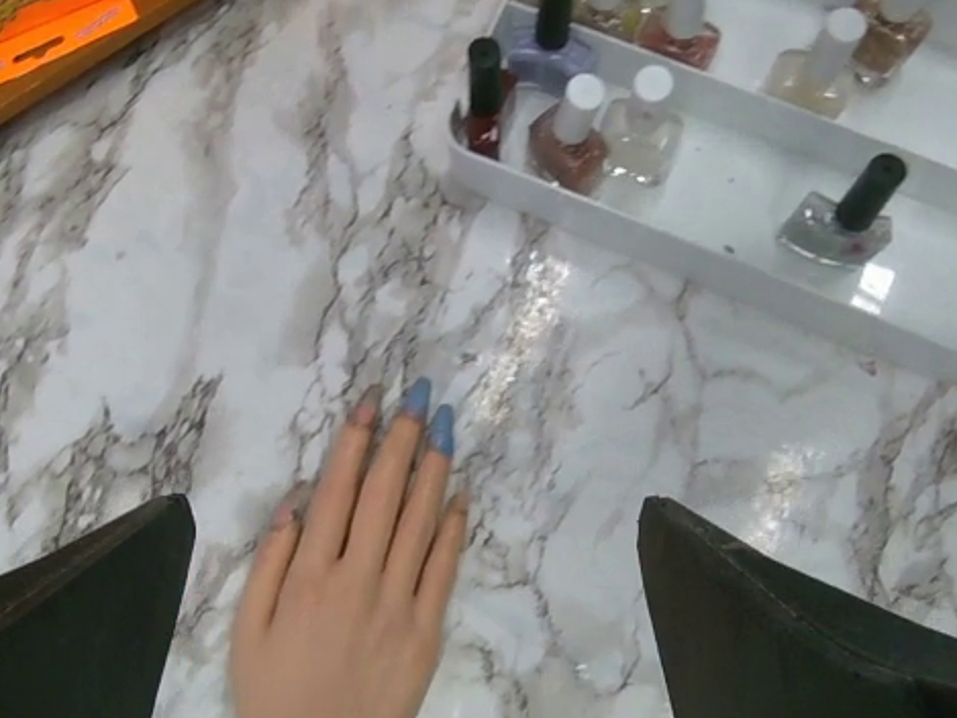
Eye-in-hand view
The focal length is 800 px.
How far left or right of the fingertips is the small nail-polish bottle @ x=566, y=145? 2.3in right.
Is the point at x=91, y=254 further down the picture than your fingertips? No.
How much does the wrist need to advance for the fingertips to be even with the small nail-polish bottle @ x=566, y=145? 9.1in.
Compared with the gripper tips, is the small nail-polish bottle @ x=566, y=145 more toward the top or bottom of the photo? Top.
